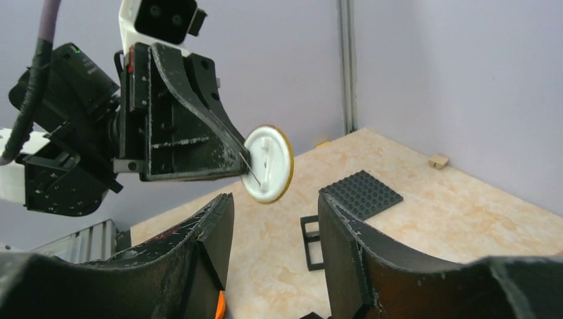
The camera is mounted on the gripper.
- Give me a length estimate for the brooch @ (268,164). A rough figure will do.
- About 42 mm, I think.
